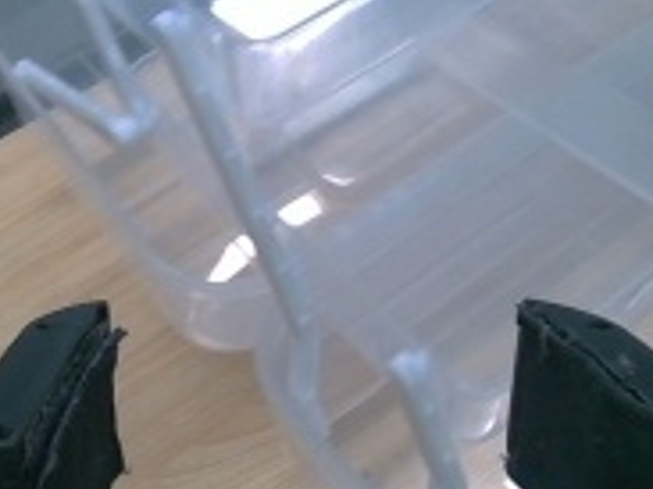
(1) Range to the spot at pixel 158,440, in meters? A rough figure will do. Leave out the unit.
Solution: 0.32
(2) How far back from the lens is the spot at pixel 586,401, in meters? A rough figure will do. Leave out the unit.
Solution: 0.09
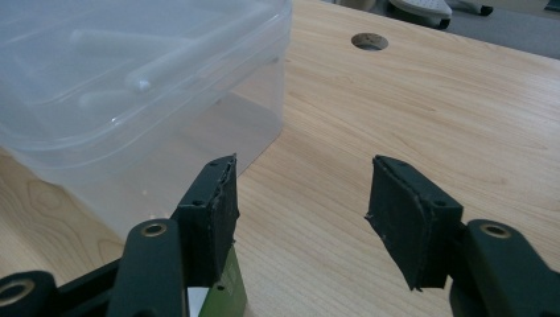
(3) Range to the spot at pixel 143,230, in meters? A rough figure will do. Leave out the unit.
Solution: 0.07
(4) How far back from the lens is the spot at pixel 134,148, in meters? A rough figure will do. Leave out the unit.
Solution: 0.13
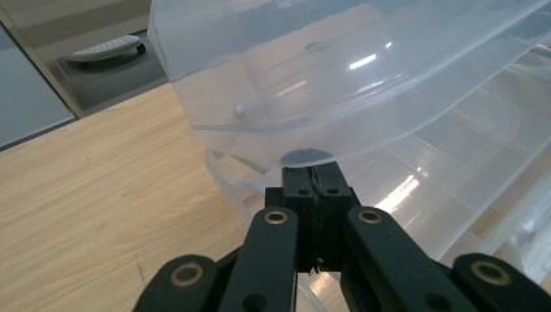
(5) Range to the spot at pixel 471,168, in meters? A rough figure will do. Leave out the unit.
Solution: 0.31
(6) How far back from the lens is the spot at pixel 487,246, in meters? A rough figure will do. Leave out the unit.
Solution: 0.26
